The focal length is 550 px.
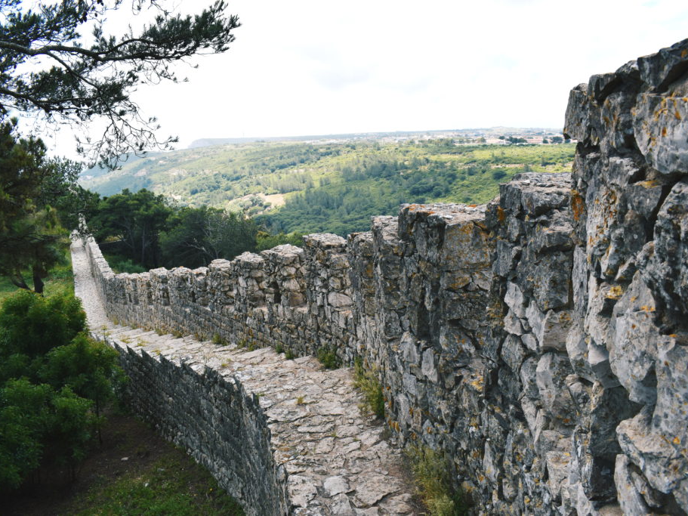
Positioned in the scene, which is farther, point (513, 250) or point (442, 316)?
point (442, 316)

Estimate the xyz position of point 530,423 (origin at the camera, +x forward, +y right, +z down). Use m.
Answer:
(2.48, 0.85, 0.75)

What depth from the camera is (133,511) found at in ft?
23.4

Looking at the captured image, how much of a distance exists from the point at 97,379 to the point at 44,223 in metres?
4.23

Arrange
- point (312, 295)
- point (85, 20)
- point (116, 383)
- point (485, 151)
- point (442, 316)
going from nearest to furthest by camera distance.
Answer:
point (442, 316), point (312, 295), point (85, 20), point (116, 383), point (485, 151)

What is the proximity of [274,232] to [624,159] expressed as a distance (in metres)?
45.4

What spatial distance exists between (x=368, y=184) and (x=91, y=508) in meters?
45.0

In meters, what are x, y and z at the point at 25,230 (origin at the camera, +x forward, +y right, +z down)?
(9.68, -5.64, -0.50)

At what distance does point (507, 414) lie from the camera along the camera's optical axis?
8.93ft

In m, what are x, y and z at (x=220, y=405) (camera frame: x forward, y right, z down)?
(6.67, -1.50, 1.80)

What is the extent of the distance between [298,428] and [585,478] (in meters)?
3.19

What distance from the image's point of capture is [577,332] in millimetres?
2080

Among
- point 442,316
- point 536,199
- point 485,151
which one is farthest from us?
point 485,151

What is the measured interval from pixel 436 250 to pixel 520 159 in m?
21.3

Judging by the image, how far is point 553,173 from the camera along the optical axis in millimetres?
2813

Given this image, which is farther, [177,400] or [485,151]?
[485,151]

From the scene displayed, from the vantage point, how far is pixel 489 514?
116 inches

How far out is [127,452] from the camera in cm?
920

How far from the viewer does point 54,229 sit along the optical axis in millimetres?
12627

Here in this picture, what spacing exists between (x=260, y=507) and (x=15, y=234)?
6.72 meters

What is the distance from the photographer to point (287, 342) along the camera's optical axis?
7096 mm

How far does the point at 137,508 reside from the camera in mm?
7186

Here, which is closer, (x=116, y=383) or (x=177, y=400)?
(x=177, y=400)
